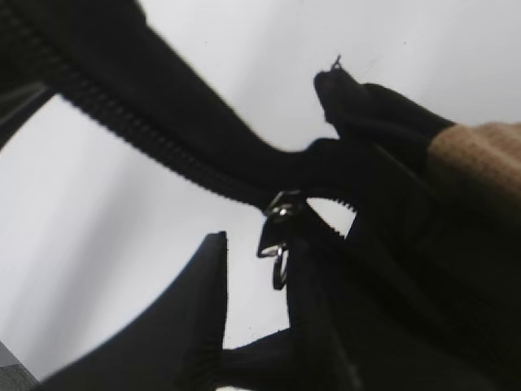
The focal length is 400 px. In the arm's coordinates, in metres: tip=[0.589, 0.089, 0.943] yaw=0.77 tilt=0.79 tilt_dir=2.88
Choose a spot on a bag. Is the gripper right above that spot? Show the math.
Bag: pixel (384, 317)
Where the gripper would land: (371, 268)
Offset right in the image: about 0.040 m
Offset up in the image: about -0.011 m
Image right, in the arm's axes = (cos(yaw), sin(yaw)) = (cos(0.77), sin(0.77)) = (0.718, 0.696)
Image up, in the arm's axes = (-sin(yaw), cos(yaw)) = (-0.696, 0.718)
Move = offset right * image right + offset up * image up = 0.040 * (0.718, 0.696) + (-0.011) * (-0.696, 0.718) = (0.036, 0.020) m
New position = tip + move = (0.589, 0.089) + (0.036, 0.020) = (0.625, 0.109) m
Distance to move = sqrt(0.036^2 + 0.020^2) = 0.041 m
Lined up (within 0.02 m)? 0.041 >= 0.02, so no
